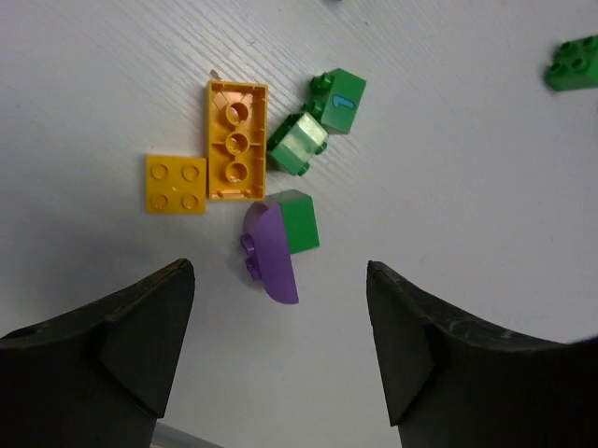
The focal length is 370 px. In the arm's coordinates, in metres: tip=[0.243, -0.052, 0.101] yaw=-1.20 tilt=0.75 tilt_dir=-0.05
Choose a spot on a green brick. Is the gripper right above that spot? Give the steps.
Green brick: pixel (574, 69)
Going straight down, the gripper lands at: (233, 225)
Gap right in the image ≈ 0.242 m
Gap up in the image ≈ 0.102 m
Image right, in the arm's axes = (cos(yaw), sin(yaw)) = (cos(-1.20), sin(-1.20)) = (0.362, -0.932)
Image up, in the arm's axes = (-sin(yaw), cos(yaw)) = (0.932, 0.362)
Move = gap right × image right + gap up × image up = 0.242 × (0.362, -0.932) + 0.102 × (0.932, 0.362) = (0.183, -0.189) m
Target = tip + move = (0.243, -0.052) + (0.183, -0.189) = (0.426, -0.241) m
Length of the move = √(0.183² + (-0.189)²) = 0.263 m
Lined up (within 0.02 m)? 0.263 ≥ 0.02, so no
